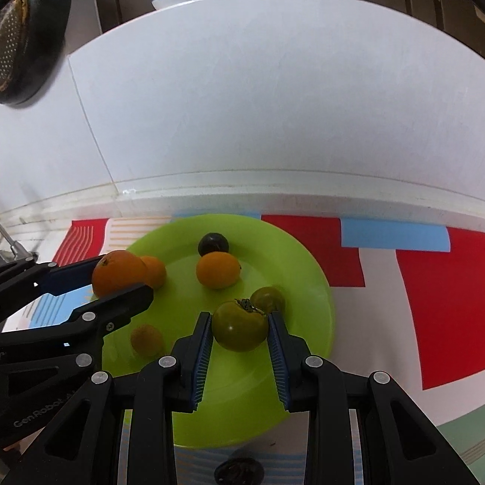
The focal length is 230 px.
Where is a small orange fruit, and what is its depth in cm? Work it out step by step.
Pixel: (218, 270)
Edges: (196, 270), (240, 270)
Apparent span = 240 − 196 = 44 px
Physical span ≈ 3.8 cm
Distance from the camera = focal length × physical span / apparent span = 230 × 3.8 / 44 = 19.9 cm
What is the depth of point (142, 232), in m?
0.26
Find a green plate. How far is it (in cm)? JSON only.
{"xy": [239, 406], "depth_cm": 13.0}
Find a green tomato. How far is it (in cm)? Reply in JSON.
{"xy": [239, 327], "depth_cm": 10.4}
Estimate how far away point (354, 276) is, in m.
0.20
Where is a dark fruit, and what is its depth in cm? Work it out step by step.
Pixel: (212, 241)
Edges: (198, 245), (227, 241)
Apparent span = √((227 − 198)² + (245 − 241)²) = 29 px
Physical span ≈ 2.8 cm
Distance from the camera = focal length × physical span / apparent span = 230 × 2.8 / 29 = 22.2 cm
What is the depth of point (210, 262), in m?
0.19
